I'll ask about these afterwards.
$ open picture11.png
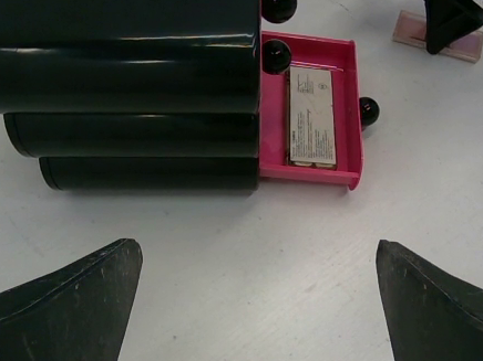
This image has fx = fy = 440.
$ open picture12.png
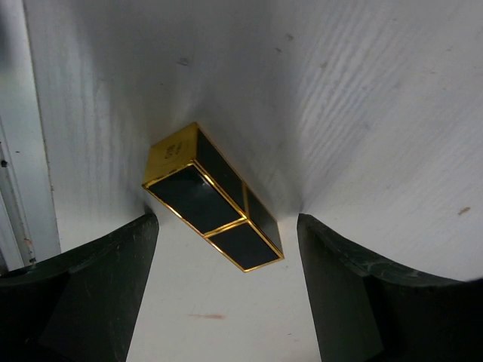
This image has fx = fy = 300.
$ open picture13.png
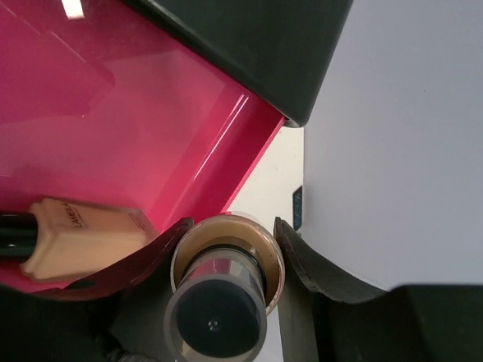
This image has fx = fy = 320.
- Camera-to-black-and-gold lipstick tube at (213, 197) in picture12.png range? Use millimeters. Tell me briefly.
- Estimated at 109 mm.
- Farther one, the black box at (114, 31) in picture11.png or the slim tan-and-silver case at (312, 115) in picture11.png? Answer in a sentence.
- I think the slim tan-and-silver case.
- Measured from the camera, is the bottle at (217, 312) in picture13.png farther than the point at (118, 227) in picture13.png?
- Nope
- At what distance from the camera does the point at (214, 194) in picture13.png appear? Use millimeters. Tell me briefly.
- Maybe 217 mm.
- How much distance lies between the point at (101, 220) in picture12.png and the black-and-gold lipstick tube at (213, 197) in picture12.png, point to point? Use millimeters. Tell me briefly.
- Around 72 mm.
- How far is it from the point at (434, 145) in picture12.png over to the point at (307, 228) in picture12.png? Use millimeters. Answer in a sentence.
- My estimate is 66 mm.
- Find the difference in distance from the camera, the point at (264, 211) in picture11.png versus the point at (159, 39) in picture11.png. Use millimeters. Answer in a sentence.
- The point at (264, 211) in picture11.png is farther by 138 mm.
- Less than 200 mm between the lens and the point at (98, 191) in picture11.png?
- Nope
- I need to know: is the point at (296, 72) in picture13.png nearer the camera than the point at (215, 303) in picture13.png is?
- Nope
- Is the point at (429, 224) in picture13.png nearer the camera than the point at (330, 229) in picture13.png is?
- Yep
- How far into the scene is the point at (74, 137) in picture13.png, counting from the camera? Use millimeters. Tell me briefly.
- Roughly 158 mm from the viewpoint.
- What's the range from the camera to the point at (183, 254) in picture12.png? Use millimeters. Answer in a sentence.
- I'd say 174 mm.
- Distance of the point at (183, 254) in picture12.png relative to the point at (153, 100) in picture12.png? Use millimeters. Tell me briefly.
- Roughly 100 mm in a straight line.
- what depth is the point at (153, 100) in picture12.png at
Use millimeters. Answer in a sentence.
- The camera is 104 mm from the point at (153, 100) in picture12.png.
